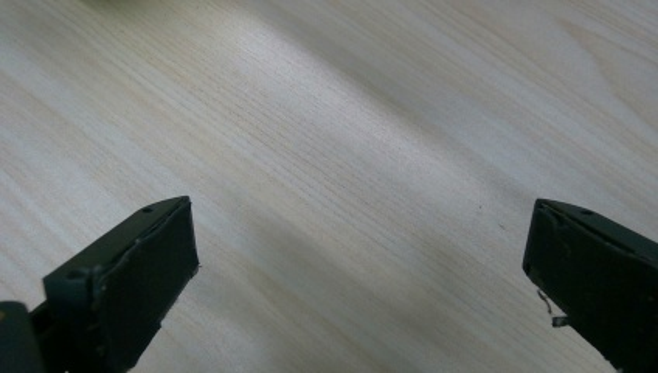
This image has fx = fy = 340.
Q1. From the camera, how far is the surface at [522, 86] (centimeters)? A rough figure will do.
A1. 13

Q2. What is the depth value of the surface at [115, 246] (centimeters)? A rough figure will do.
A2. 6

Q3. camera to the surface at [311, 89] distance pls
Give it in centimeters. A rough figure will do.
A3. 13

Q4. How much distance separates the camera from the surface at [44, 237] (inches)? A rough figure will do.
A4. 5

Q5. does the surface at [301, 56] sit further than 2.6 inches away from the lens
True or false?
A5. True.

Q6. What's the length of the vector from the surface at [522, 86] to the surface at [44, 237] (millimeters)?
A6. 188

